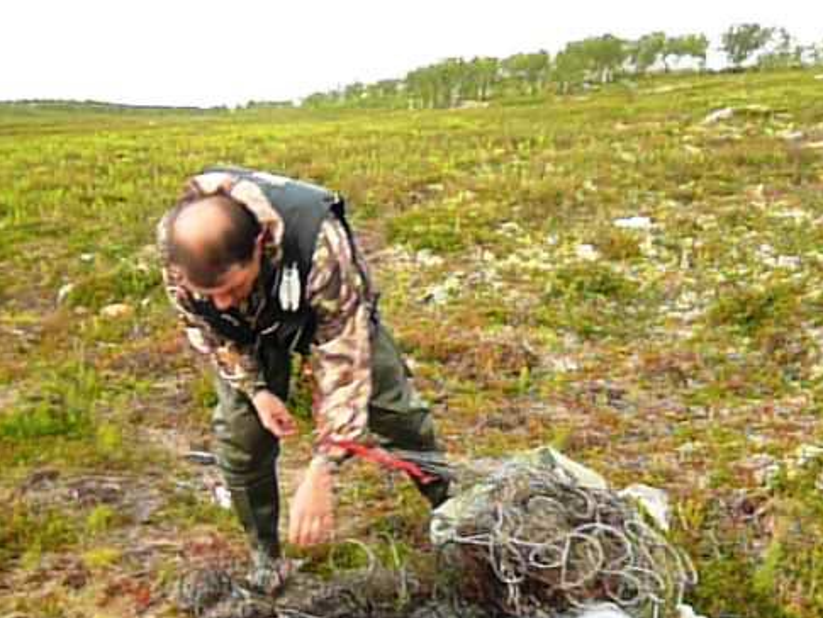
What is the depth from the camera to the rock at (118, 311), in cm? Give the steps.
Edges: (99, 313), (133, 308)
Real size parallel to the image plane ≈ 28.9 cm
Apparent size = √((133 - 99)² + (313 - 308)²) = 34 px
Focal length ≈ 910 px
Depth = focal length · real size / apparent size = 910 · 28.9 / 34 = 773.5 cm
